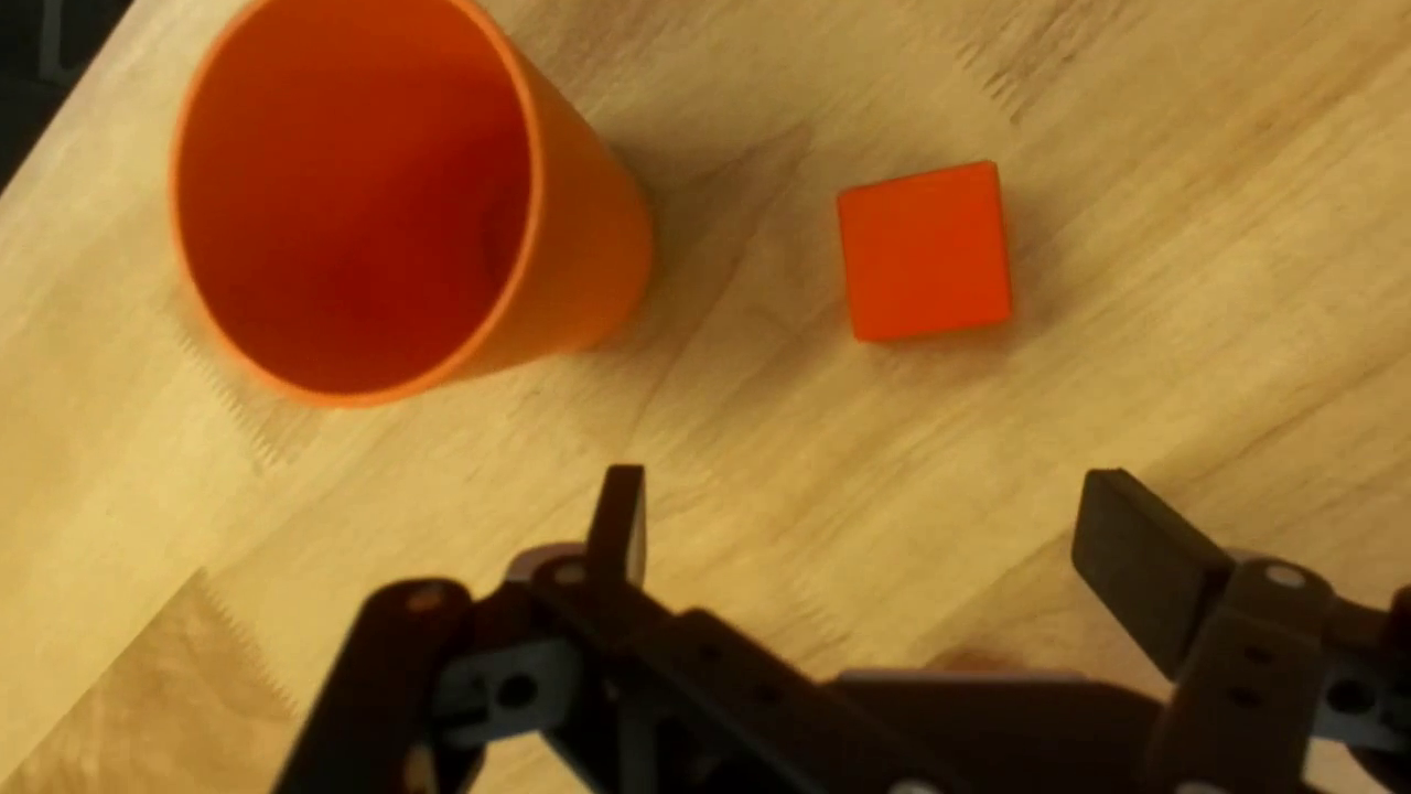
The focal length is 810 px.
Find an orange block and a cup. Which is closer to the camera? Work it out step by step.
Orange block: at (923, 222), depth ≈ 16.4 cm
Cup: at (413, 222), depth ≈ 19.0 cm
Compare the depths: 16.4 < 19.0
Answer: orange block
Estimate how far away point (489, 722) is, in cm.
11.3
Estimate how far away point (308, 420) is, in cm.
24.9
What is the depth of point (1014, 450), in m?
0.191
